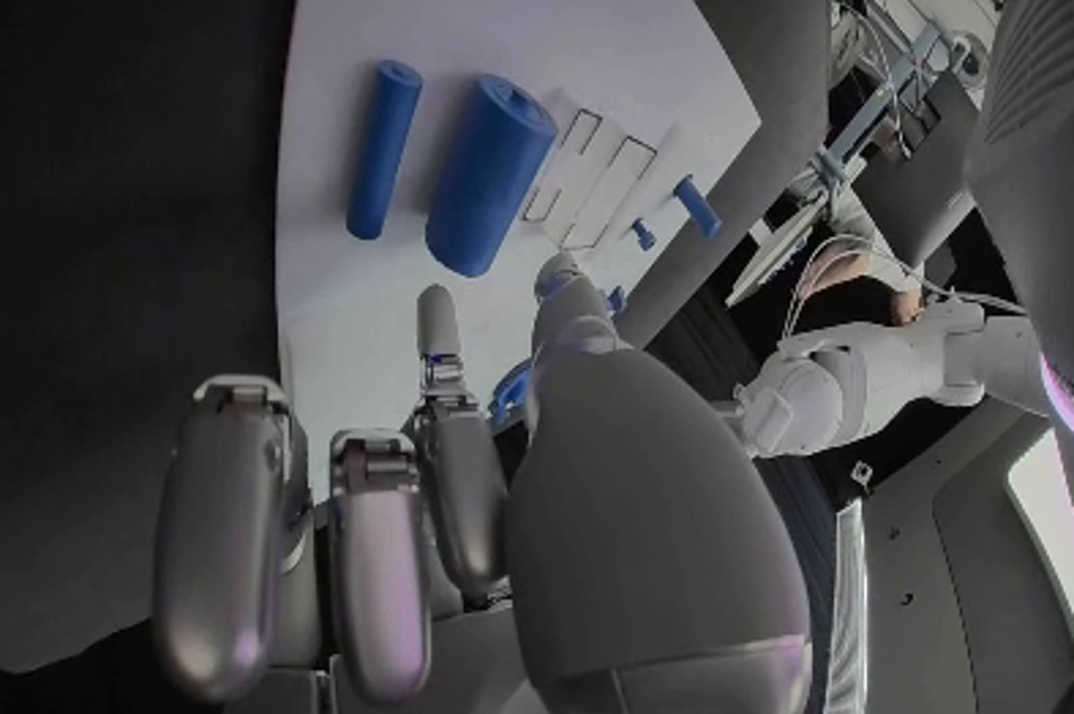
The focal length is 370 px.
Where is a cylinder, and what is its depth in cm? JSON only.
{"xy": [500, 143], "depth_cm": 11.2}
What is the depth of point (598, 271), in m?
0.306
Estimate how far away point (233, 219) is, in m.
0.099
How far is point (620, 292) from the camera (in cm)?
36.1
